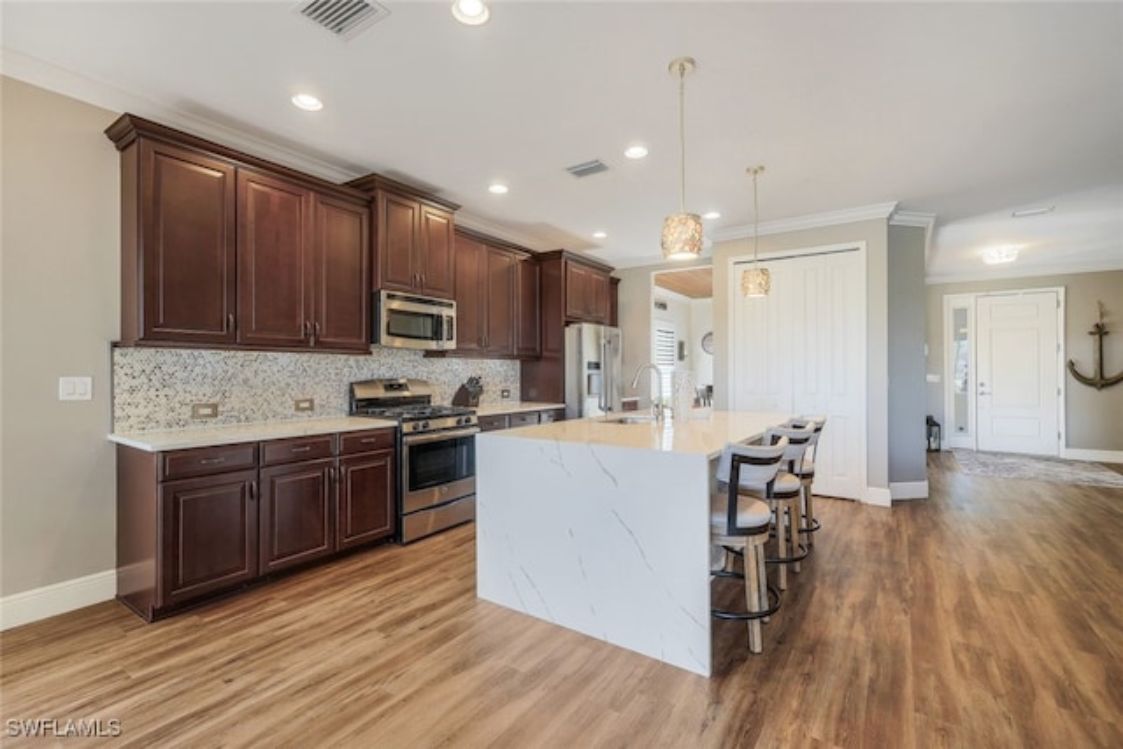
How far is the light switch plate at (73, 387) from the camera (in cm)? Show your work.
Opposite edges: (58, 388), (92, 388)
Actual size ≈ 17.4 cm
Apparent size = 92 − 58 = 34 px
Focal length ≈ 510 px
Depth = focal length × actual size / apparent size = 510 × 17.4 / 34 = 261.0 cm
